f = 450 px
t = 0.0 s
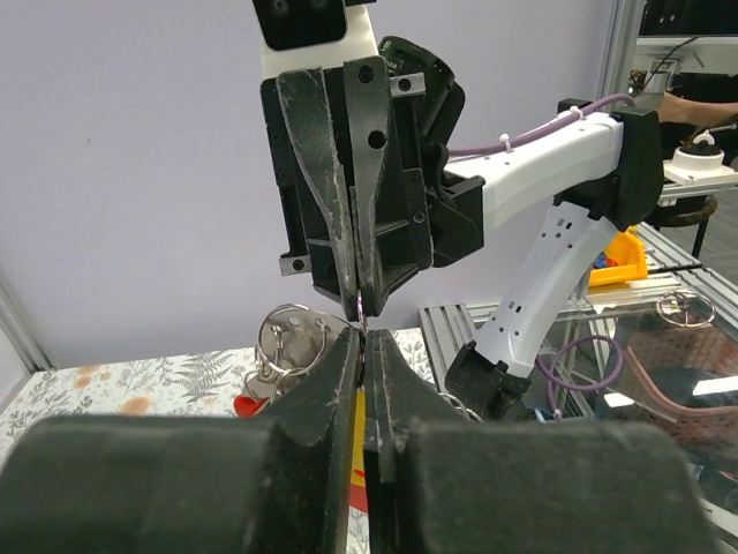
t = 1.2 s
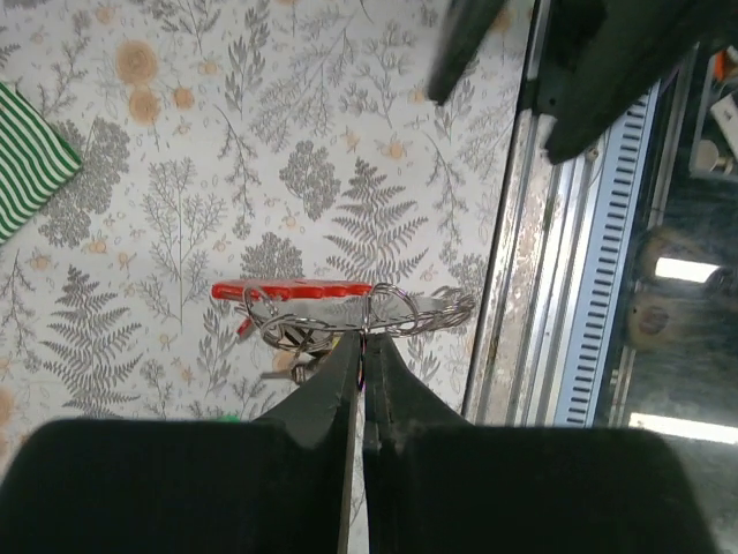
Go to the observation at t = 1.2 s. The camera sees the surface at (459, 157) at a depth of 436 millimeters.
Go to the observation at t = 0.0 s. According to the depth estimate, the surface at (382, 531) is 67 millimeters from the camera.
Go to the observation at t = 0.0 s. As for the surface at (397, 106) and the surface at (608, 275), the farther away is the surface at (608, 275).
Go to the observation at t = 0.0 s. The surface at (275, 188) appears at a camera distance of 722 millimeters.
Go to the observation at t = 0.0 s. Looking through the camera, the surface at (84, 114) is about 644 millimeters away.
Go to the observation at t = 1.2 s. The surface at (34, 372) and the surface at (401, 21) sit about 498 millimeters from each other.
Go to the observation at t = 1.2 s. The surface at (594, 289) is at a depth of 446 millimeters.
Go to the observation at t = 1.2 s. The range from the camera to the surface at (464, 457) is 32 millimeters.
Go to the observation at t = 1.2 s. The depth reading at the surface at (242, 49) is 426 millimeters.
